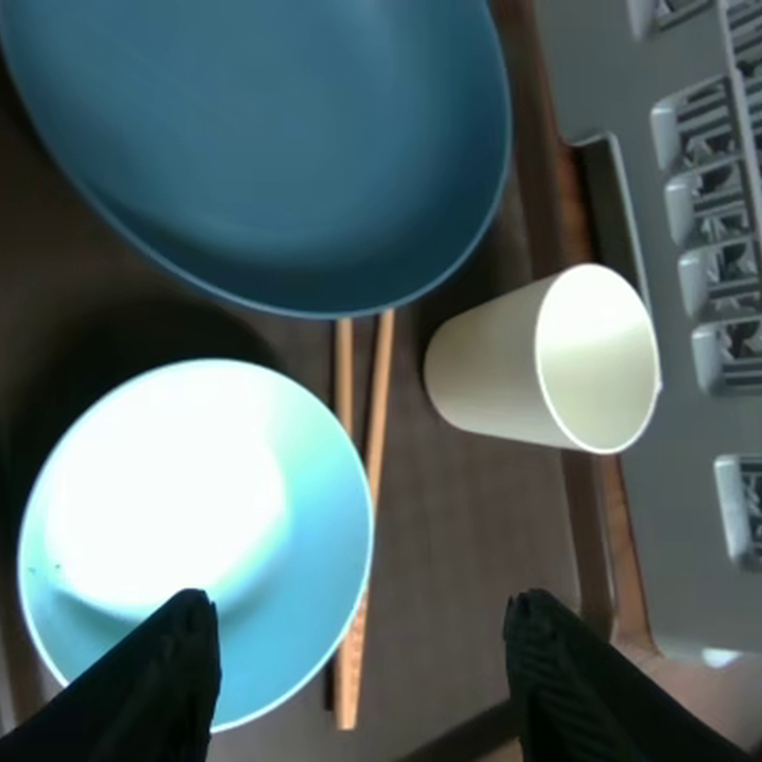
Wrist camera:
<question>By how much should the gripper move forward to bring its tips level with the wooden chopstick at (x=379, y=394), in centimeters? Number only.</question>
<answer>21</answer>
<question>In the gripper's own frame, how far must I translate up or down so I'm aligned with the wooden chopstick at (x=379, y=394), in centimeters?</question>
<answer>7 down</answer>
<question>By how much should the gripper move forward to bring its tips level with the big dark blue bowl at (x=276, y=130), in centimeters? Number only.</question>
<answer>24</answer>
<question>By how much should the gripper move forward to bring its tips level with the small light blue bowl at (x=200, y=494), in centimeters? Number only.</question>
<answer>15</answer>
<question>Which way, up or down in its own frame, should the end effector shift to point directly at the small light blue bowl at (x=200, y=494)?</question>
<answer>down</answer>
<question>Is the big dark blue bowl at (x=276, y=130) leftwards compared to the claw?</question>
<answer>yes</answer>
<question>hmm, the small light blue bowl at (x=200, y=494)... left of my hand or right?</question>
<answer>left</answer>
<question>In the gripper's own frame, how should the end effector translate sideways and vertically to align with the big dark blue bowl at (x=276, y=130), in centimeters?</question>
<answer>4 left and 4 up</answer>
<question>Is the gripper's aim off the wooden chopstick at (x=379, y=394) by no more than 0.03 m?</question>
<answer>no</answer>
